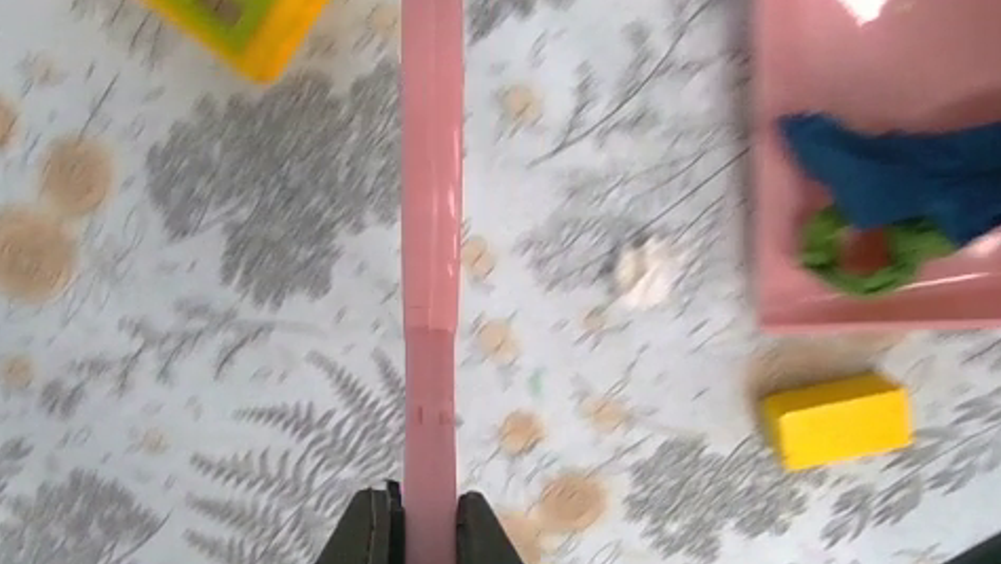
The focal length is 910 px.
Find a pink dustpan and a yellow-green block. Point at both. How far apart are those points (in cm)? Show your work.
Pink dustpan: at (945, 15), depth: about 33.4 cm
Yellow-green block: at (839, 419), depth: about 35.7 cm
Gap in the image plane: about 15.3 cm
Depth gap = 35.7 - 33.4 = 2.3 cm
Distance = sqrt(gap in the image plane^2 + depth gap^2) = sqrt(15.3^2 + 2.3^2) = 15.5 cm
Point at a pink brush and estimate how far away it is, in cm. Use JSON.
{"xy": [423, 102], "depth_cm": 14.4}
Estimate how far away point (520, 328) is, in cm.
38.0
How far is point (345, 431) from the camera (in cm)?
39.6
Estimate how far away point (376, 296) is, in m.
0.38
